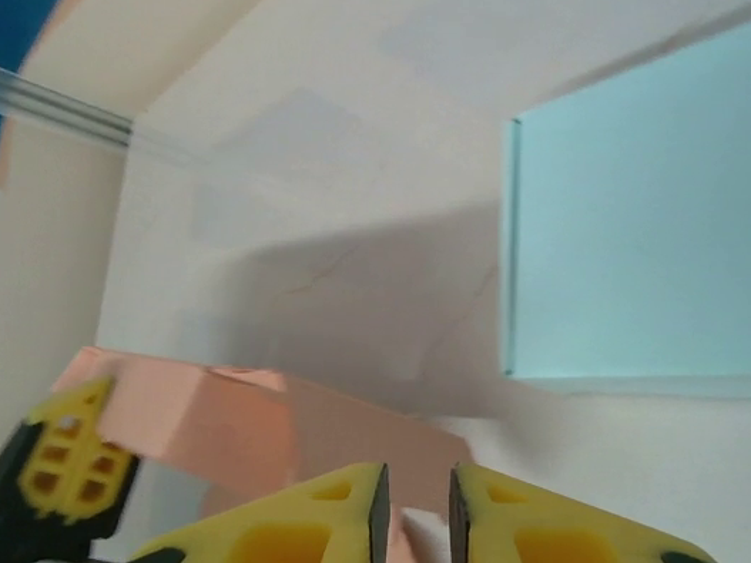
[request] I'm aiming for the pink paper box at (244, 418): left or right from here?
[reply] left
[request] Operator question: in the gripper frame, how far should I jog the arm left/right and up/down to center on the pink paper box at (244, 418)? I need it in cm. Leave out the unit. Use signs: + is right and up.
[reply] (-6.3, -6.1)
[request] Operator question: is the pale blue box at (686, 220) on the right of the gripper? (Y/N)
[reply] Y.
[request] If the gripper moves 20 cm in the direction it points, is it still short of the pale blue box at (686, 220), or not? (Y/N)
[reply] N.
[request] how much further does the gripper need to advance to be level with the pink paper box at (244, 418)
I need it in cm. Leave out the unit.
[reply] 9.1
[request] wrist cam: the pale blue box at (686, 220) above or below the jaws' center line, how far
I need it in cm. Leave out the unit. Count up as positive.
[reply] 1.8
